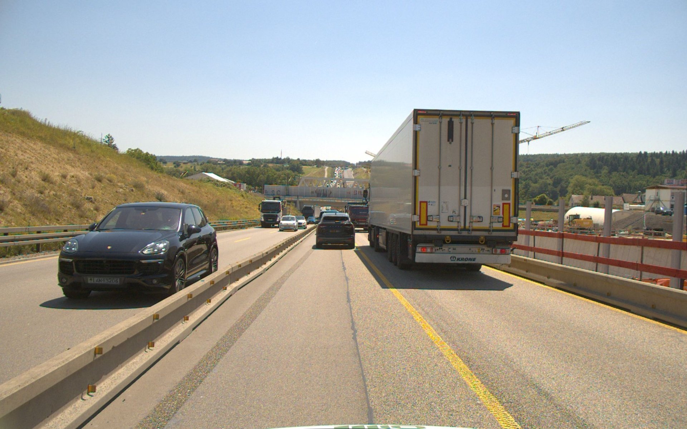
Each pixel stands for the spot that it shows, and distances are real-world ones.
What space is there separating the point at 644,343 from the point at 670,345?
11.1 inches

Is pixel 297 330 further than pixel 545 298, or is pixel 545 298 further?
pixel 545 298

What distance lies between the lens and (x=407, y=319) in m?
8.54

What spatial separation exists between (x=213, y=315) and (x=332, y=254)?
46.4ft

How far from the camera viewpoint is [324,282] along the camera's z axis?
1295 cm

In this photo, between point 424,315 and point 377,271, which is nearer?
point 424,315

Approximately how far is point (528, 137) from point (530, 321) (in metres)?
6.26

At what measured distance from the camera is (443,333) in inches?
298

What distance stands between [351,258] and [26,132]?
34.0m

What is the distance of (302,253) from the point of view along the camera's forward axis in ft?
73.8

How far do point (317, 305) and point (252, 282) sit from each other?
353 centimetres

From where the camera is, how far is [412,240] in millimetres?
13946

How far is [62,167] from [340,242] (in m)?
26.3

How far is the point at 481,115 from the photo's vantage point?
13.5 metres

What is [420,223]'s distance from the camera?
1354 centimetres

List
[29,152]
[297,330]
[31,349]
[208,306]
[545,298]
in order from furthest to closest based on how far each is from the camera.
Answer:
[29,152]
[545,298]
[208,306]
[297,330]
[31,349]

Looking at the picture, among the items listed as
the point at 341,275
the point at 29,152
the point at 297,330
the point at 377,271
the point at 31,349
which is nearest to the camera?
the point at 31,349

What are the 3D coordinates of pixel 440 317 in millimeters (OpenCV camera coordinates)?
(1381, 1532, 8710)

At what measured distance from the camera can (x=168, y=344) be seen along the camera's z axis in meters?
6.19

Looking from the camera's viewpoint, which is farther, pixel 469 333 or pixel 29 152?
pixel 29 152

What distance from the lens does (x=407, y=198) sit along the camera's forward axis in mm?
15213

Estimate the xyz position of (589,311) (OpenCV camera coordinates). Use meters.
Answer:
(3.99, 1.59, 9.60)

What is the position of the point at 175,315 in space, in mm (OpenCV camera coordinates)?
(-2042, 1170, 6808)
